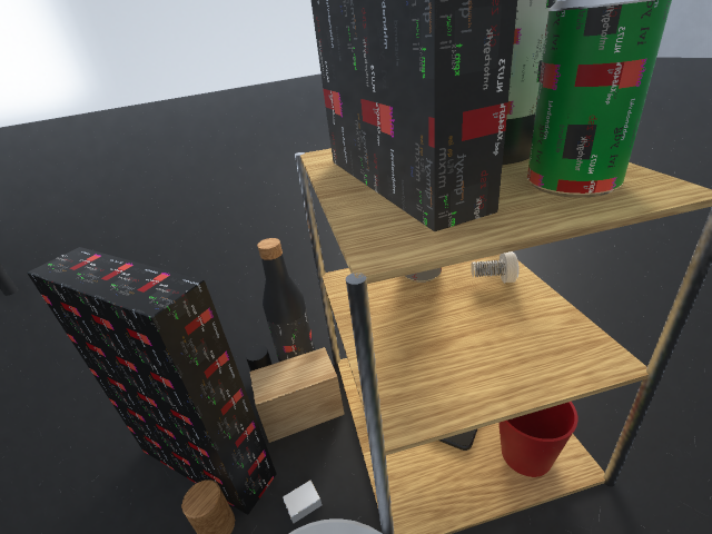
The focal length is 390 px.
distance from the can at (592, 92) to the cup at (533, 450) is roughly 34.7 centimeters
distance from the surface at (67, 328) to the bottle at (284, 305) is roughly 24.5 centimeters
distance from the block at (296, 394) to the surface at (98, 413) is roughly 34.2 centimeters
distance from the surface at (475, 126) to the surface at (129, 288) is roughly 30.4 centimeters
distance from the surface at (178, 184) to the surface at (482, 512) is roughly 152.9 centimeters
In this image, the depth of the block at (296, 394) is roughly 50.7 centimeters.
